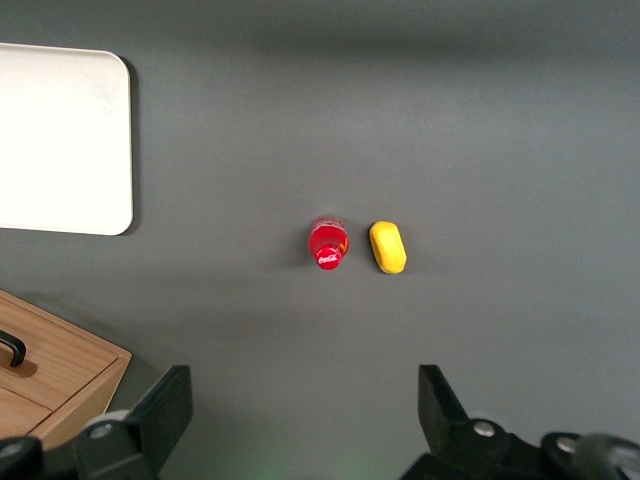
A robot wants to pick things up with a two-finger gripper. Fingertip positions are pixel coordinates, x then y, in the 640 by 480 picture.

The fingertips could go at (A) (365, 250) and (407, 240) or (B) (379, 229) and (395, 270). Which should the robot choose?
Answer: A

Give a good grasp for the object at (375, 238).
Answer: [[366, 251], [406, 239]]

